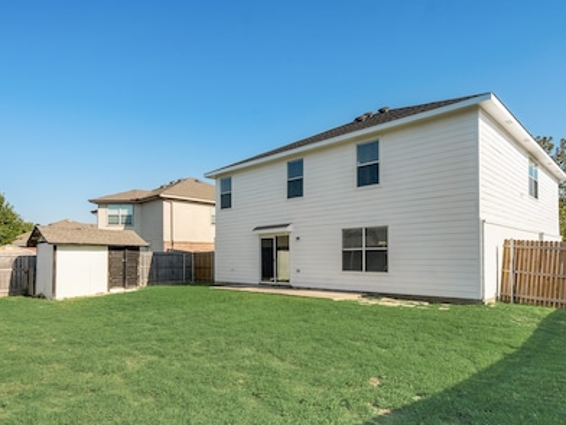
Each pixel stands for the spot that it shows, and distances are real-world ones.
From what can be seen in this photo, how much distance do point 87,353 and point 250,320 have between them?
3204 mm

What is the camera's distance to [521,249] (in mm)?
10517

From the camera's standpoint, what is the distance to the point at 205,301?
35.4ft

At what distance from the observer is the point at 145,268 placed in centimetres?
1746

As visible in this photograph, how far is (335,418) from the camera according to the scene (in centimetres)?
331

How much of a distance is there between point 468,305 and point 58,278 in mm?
13573

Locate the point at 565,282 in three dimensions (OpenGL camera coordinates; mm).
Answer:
(7284, -1836, -9651)

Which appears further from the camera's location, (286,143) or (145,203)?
(145,203)

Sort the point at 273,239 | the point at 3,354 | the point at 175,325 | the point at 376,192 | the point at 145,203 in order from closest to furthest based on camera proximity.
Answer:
the point at 3,354, the point at 175,325, the point at 376,192, the point at 273,239, the point at 145,203

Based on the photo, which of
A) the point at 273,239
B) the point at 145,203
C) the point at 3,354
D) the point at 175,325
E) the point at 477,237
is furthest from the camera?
the point at 145,203

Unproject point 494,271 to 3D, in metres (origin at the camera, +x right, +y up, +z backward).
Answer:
(5.88, -1.66, -10.43)

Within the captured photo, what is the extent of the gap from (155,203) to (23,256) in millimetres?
10498

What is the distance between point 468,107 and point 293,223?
6.67 metres

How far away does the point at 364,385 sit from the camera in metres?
4.16

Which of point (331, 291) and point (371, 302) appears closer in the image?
point (371, 302)

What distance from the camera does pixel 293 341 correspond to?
19.7ft

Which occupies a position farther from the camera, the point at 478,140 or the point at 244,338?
the point at 478,140

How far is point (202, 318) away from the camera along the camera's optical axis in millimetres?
8111

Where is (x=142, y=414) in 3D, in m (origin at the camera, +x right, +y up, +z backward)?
(-1.31, -1.88, -3.38)

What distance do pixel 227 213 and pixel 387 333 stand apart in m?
11.3

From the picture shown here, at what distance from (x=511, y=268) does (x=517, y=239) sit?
176 centimetres

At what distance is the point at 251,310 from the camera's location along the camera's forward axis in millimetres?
9078

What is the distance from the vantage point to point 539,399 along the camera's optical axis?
3.73 m
